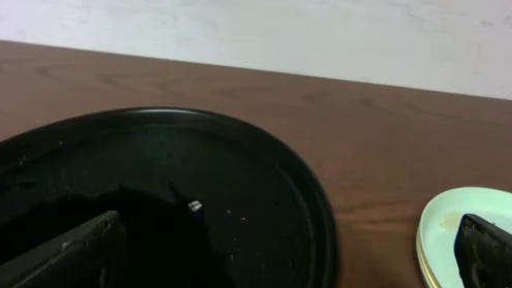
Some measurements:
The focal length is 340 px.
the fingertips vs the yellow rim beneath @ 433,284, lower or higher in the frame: higher
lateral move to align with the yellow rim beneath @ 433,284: right: 0.116 m
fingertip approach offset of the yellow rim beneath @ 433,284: 0.115 m
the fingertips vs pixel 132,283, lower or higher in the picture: higher
